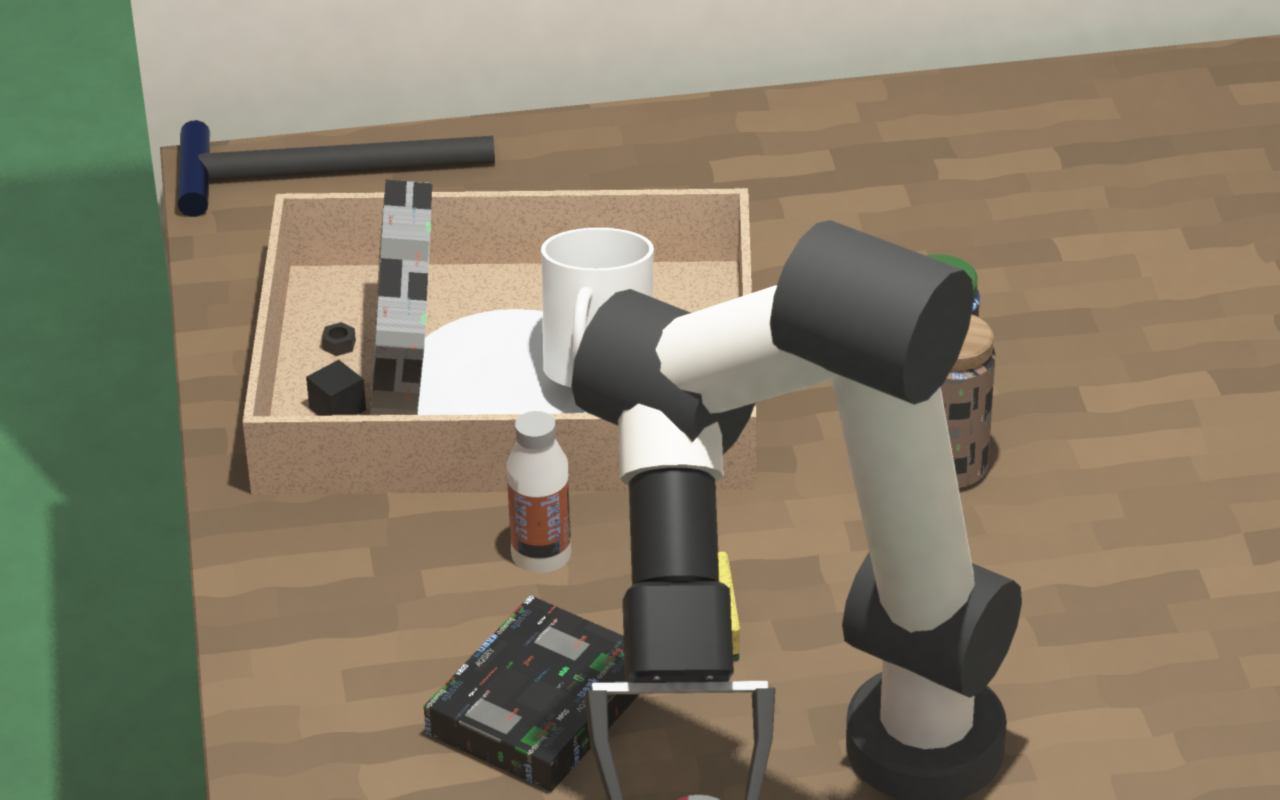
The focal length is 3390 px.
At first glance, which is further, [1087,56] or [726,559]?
[1087,56]

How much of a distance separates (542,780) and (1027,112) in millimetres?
936

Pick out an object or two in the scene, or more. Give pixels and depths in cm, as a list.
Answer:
- nut [338,339]: 281.2 cm
- block [336,391]: 272.9 cm

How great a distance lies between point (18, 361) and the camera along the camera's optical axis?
12.903 ft

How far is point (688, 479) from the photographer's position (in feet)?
7.187

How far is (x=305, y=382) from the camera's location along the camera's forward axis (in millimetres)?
2791

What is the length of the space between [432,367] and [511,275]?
150 millimetres

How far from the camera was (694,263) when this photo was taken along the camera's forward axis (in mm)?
2905

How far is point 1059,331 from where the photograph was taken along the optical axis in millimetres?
2831

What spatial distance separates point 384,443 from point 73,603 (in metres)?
1.059

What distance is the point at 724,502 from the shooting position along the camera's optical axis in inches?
105.21

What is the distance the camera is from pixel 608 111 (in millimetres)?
3087

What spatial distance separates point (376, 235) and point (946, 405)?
0.555m

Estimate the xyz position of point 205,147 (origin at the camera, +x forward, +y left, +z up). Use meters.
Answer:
(3.017, 0.387, 0.225)

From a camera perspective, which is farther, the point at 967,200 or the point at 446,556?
the point at 967,200

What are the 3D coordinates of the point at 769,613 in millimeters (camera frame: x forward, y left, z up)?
(2574, -98, -162)

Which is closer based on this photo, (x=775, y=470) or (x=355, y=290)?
(x=775, y=470)

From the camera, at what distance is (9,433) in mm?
3834
